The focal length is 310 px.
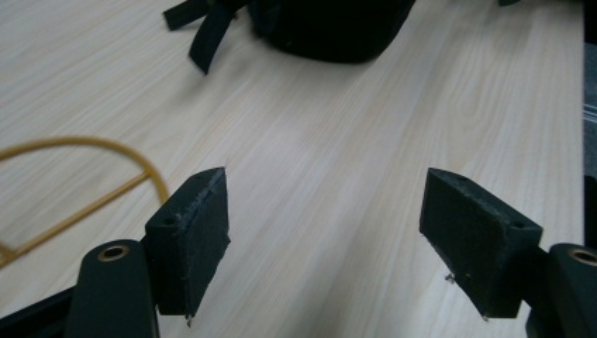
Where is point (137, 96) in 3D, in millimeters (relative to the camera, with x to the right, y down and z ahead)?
(-120, -54, 227)

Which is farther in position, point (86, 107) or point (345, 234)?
point (86, 107)

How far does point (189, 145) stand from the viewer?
0.654 ft

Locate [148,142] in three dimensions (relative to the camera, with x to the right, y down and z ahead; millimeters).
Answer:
(-99, -17, 201)

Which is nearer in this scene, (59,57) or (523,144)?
(523,144)

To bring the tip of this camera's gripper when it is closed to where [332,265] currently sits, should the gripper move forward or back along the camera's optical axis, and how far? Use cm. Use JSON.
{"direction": "forward", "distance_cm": 4.1}

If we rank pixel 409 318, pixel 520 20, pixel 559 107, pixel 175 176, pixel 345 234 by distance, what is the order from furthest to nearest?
pixel 520 20
pixel 559 107
pixel 175 176
pixel 345 234
pixel 409 318

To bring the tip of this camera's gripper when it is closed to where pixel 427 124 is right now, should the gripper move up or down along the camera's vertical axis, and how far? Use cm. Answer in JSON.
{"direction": "up", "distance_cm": 3.8}

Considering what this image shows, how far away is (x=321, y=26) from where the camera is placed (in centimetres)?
23.9

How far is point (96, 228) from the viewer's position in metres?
0.166

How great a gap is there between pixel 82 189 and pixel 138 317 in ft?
0.550

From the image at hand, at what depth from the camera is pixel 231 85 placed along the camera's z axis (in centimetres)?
23.3

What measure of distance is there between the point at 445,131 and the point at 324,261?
0.404 feet

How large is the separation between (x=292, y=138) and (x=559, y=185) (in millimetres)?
164

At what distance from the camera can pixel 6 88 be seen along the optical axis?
0.765 feet

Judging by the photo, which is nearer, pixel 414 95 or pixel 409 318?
pixel 409 318

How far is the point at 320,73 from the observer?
0.793 feet

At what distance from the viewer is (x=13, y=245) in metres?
0.161

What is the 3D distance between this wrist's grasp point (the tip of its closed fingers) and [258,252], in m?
0.065

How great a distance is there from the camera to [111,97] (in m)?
0.226

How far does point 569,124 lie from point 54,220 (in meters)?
0.331

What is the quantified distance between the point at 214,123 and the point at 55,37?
0.192m

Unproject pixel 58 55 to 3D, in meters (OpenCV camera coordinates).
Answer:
(-0.203, -0.096, 0.257)

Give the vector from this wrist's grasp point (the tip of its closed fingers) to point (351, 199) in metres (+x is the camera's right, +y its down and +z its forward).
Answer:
(0.021, 0.010, 0.063)

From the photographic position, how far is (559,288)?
5.8 centimetres

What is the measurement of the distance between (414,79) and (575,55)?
143mm

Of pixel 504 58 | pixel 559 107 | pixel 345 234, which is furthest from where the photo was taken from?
pixel 504 58
